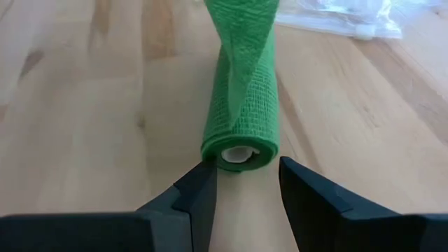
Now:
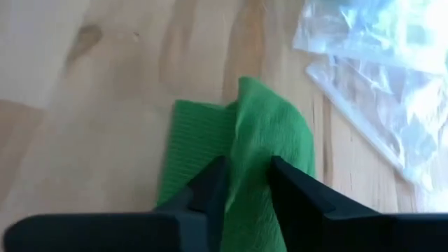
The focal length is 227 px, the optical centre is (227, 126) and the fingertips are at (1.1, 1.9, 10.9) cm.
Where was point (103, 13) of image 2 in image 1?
[42, 41]
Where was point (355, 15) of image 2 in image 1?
out of view
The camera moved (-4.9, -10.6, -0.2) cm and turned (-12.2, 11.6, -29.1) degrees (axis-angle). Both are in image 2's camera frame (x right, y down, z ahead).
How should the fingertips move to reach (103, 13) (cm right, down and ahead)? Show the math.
In image 1: (42, 41)
Lens distortion: small
Without the rotation = (42, 41) rotated by (12.2, -11.6, 29.1) degrees = (18, -179)
Shift in y = -179 − 13 = -192 px
Pixels from centre = -179 − 126 = -305 px
Depth = (focal length × move down − pixels from centre × move ahead) ÷ shift = (227 × (-10.6) − (-305) × (-0.2)) ÷ (-192) = (-2406.2 − 61) ÷ (-192) = -2467.2 ÷ (-192) = 12.8 cm
Right of the camera ≈ -7.1 cm
Down from the camera ≈ -6.4 cm
Offset = (right, down, depth) − fingertips = (-7.1, -6.4, 12.8) − (1.1, 1.9, 10.9) = (-8.2, -8.3, 1.9) cm
Would the fingertips close on that exact spot? no
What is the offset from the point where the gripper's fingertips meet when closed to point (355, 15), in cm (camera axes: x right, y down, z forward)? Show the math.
In image 1: out of view, so can't triangulate
Estimated depth ≈ 20.2 cm
Right of the camera ≈ 11.5 cm
Down from the camera ≈ -10.1 cm
Offset = (right, down, depth) − fingertips = (11.5, -10.1, 20.2) − (1.1, 1.9, 10.9) = (10.4, -12.0, 9.3) cm
Would the fingertips close on that exact spot? no
